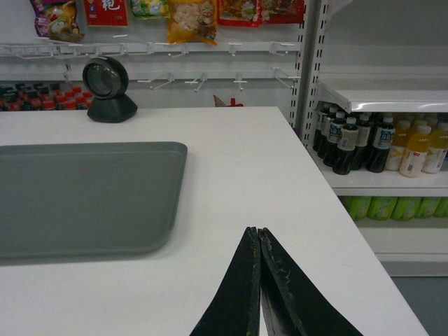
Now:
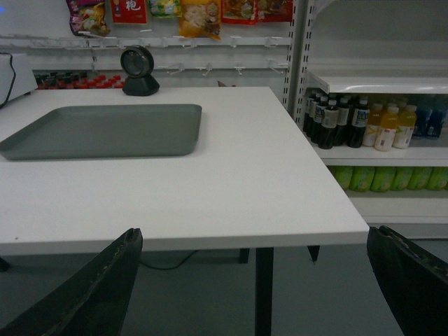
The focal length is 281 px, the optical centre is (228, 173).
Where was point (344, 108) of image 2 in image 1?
[364, 126]
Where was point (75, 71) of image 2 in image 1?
[45, 82]
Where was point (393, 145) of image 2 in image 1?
[422, 170]
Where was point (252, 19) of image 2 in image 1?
[254, 21]
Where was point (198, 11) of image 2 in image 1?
[189, 11]
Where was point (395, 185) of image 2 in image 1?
[420, 212]
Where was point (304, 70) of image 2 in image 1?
[316, 80]
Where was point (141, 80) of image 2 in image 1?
[112, 102]
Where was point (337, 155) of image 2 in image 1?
[354, 184]
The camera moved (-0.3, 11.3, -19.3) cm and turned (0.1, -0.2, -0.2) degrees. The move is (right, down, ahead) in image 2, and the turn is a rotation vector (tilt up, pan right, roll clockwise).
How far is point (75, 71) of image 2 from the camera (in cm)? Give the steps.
In image 1: (45, 82)
Lens distortion: small
Corrected for the turn = (45, 82) rotated by (-0.1, 0.2, 0.2) degrees = (47, 82)
Shift in x = 47 - 75 = -28 px
Pixels from centre = 47 - 228 = -181 px
Depth = (focal length * move right - pixels from centre * move ahead) / shift = (281 * (-0.3) - (-181) * (-19.3)) / (-28) = (-84.3 - 3493.3) / (-28) = -3577.6 / (-28) = 127.8 cm
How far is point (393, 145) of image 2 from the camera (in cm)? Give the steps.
In image 1: (422, 170)
Lens distortion: small
Corrected for the turn = (422, 170) rotated by (-0.1, 0.2, 0.2) degrees = (423, 171)
Shift in x = 423 - 393 = 30 px
Pixels from centre = 423 - 228 = 195 px
Depth = (focal length * move right - pixels from centre * move ahead) / shift = (281 * (-0.3) - 195 * (-19.3)) / 30 = (-84.3 - (-3763.5)) / 30 = 3679.2 / 30 = 122.6 cm
